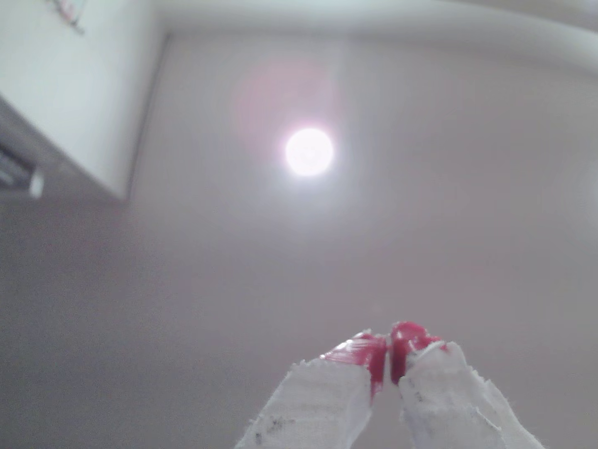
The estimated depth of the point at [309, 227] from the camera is nineteen inches.
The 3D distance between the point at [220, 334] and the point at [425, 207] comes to nine inches.
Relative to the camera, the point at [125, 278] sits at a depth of nineteen inches.
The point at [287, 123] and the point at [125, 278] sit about nine inches from each other.
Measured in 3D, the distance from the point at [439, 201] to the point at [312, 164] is five inches.
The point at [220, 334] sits eighteen inches from the camera.
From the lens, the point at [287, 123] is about twenty inches away.
